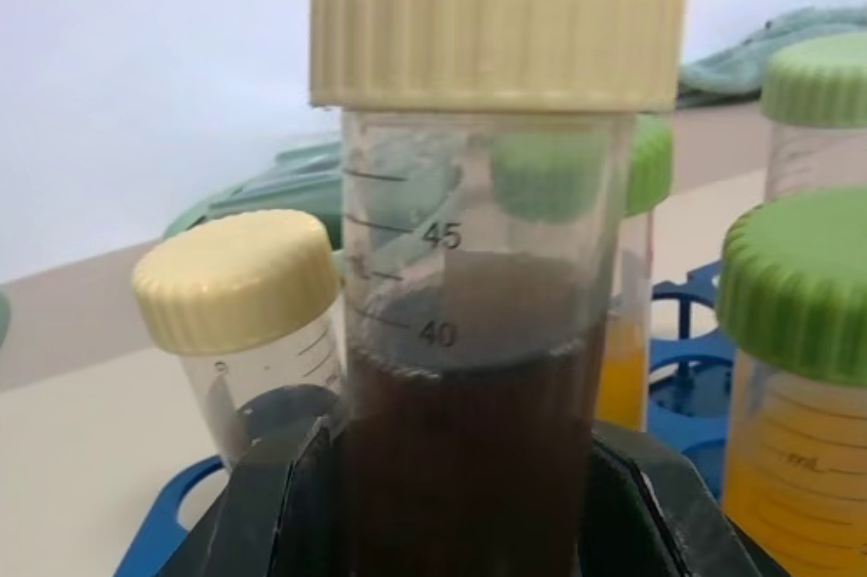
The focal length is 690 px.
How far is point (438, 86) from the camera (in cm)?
5.9
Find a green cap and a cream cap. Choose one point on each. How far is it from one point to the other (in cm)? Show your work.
Green cap: at (829, 281), depth ≈ 7.6 cm
Cream cap: at (245, 279), depth ≈ 11.1 cm
Gap across the image ≈ 7.2 cm
Depth gap = 11.1 - 7.6 = 3.5 cm
Distance = sqrt(gap across the image^2 + depth gap^2) = sqrt(7.2^2 + 3.5^2) = 8.0 cm
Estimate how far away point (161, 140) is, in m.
0.486
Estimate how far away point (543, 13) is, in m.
0.055
